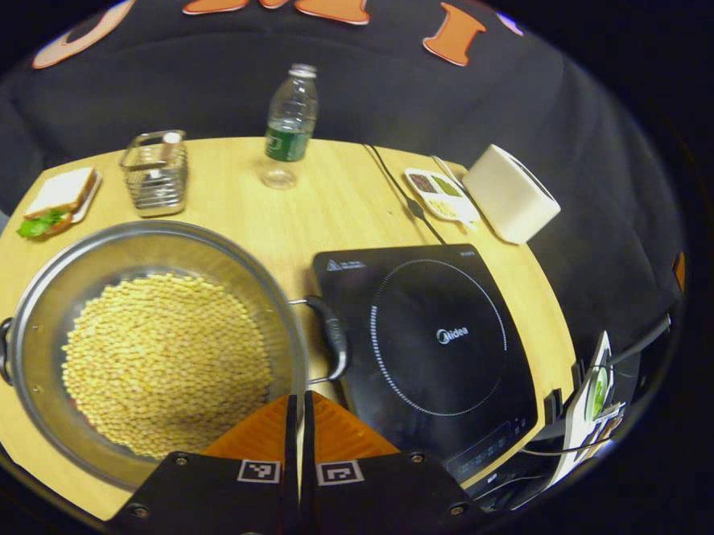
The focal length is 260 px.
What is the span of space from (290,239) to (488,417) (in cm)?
33.9

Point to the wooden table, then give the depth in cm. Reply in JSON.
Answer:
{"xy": [256, 216], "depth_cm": 31.5}

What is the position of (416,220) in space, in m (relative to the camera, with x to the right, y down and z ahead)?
(0.105, -0.090, 0.430)

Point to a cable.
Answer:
(397, 187)

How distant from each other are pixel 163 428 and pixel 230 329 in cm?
12.7

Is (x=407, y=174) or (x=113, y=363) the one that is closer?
(x=113, y=363)

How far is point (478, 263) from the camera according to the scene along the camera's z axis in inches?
13.49

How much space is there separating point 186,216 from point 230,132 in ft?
1.184

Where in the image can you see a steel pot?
[47,304]

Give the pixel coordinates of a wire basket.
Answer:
(155, 174)

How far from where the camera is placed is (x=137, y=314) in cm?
17.5

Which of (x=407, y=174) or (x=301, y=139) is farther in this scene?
(x=407, y=174)

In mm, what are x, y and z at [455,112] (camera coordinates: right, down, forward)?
(324, -507, 588)

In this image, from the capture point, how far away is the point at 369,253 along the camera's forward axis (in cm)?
27.8

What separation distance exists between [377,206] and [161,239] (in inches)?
12.84

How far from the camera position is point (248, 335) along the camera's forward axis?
0.690 feet

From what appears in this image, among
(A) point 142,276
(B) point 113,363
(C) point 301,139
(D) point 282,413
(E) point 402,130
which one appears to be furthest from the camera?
(E) point 402,130

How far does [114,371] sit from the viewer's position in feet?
0.440

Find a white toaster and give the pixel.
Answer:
[509,193]

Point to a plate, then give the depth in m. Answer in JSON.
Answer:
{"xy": [84, 209], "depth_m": 0.206}

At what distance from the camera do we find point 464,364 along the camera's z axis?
0.236 m

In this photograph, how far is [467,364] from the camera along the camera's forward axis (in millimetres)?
237

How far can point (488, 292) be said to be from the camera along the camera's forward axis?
1.030 feet
